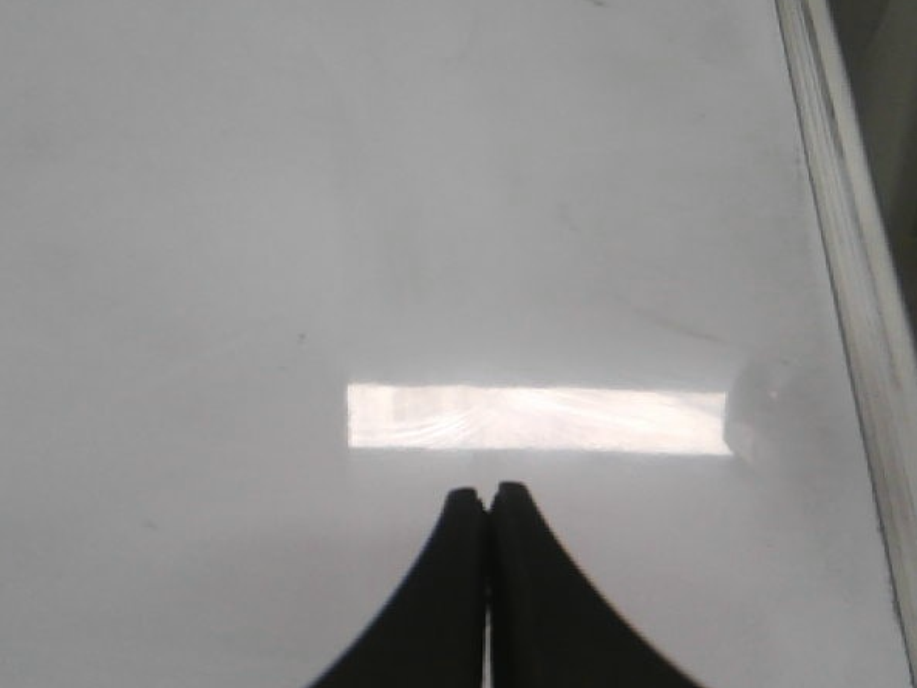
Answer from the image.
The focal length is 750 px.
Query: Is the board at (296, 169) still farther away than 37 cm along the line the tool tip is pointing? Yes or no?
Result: No
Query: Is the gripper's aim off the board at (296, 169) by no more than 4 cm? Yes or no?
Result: No
